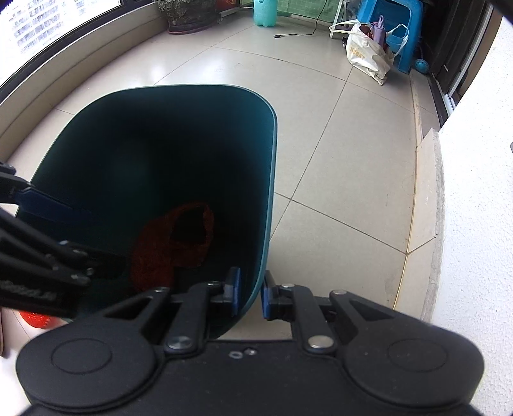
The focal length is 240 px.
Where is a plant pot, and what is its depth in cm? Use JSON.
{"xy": [188, 14], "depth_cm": 75.6}
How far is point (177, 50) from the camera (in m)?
0.74
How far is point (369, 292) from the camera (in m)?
0.36
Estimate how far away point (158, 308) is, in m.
0.07
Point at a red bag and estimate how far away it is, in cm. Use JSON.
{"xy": [173, 246], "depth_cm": 33.3}
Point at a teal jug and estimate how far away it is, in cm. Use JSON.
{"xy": [265, 12], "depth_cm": 80.6}
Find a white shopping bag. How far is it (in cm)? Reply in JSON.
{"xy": [368, 54], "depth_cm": 63.2}
